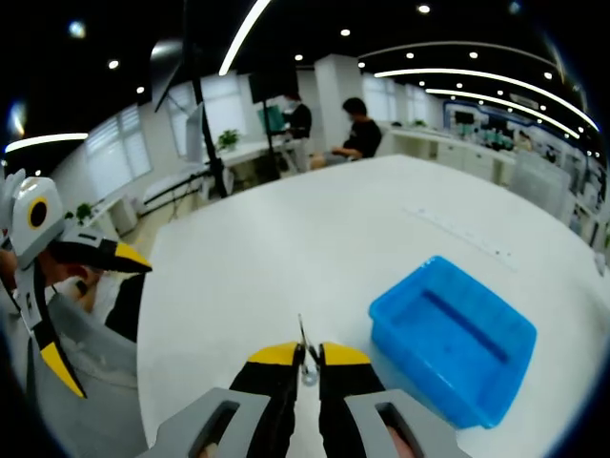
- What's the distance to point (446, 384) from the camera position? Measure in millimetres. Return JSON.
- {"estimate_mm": 95}
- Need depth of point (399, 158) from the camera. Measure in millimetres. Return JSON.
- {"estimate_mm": 851}
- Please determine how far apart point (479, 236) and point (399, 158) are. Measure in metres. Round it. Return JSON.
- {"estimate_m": 0.68}
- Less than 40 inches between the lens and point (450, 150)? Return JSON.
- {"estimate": false}
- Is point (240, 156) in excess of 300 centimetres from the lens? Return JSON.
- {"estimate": false}
